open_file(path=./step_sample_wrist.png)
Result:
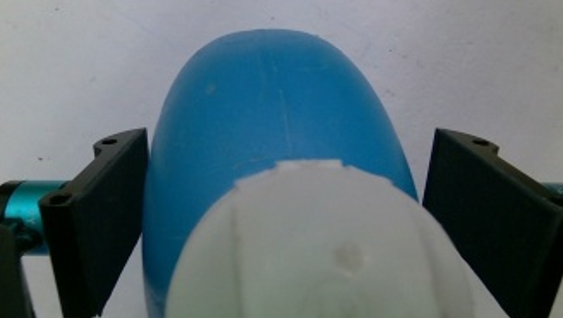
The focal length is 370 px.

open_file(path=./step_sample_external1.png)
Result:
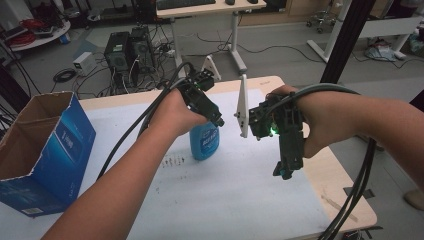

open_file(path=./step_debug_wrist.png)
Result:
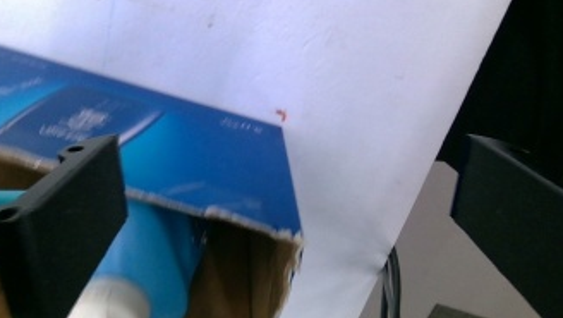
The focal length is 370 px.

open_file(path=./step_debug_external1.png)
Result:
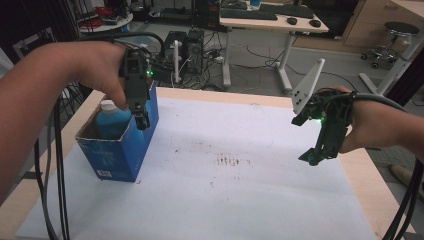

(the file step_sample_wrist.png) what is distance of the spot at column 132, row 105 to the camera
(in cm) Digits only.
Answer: 22.2
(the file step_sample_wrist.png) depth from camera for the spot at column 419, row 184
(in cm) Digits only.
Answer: 23.9
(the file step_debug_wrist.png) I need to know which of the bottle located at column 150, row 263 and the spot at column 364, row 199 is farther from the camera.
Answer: spot at column 364, row 199
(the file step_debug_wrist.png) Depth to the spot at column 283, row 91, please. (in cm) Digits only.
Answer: 31.0
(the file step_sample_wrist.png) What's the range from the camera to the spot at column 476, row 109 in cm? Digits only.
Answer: 24.6
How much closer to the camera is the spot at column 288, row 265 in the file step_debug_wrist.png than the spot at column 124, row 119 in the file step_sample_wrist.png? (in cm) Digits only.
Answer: 3.9
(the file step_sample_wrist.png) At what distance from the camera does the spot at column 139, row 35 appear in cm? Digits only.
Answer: 22.5
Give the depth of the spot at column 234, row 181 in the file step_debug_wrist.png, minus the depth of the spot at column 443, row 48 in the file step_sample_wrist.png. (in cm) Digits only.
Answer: -5.1
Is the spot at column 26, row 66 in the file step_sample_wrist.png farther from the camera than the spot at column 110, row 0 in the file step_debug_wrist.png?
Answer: no
